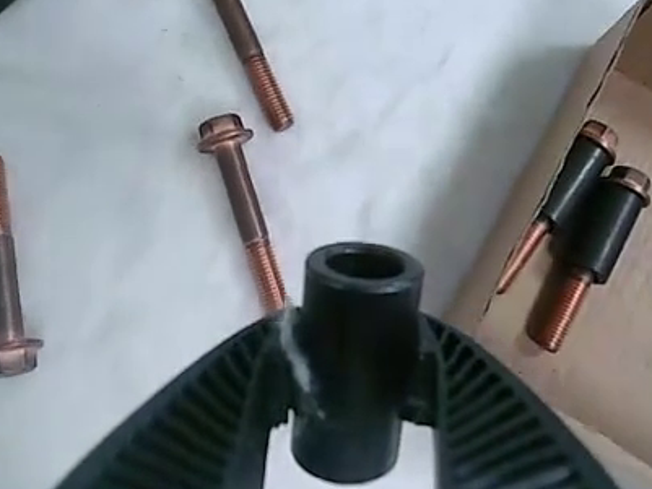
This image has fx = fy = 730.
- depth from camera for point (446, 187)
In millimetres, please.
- 284 mm
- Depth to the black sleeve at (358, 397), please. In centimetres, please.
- 12.3 cm
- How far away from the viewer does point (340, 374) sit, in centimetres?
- 12.2 cm
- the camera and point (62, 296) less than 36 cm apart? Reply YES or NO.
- YES
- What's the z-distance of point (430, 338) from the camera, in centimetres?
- 12.5 cm
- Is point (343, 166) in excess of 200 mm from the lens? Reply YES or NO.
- YES
